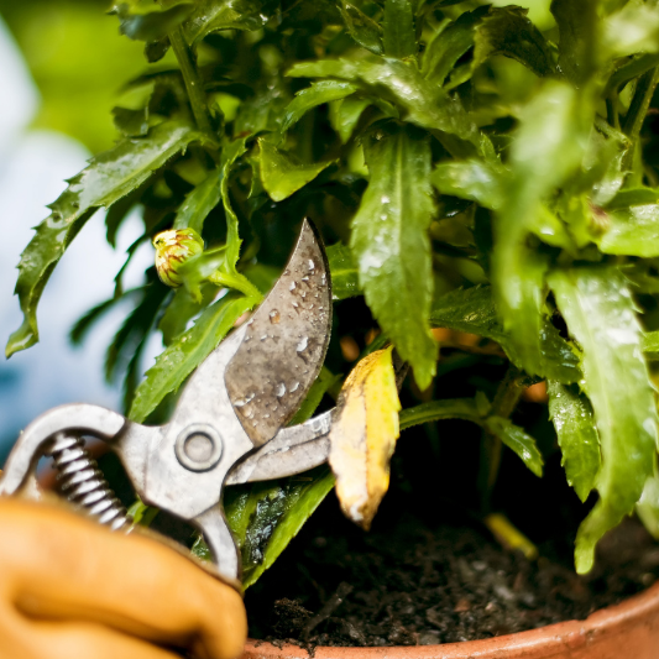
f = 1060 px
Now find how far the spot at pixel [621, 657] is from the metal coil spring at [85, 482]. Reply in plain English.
Approximately 6.1 inches.
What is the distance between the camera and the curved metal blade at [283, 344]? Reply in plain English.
10.8 inches from the camera.
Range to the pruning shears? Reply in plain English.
That's 10.6 inches.
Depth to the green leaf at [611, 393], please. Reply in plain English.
I'd say 9.9 inches.
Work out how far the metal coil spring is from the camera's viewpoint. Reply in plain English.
Around 10.5 inches.
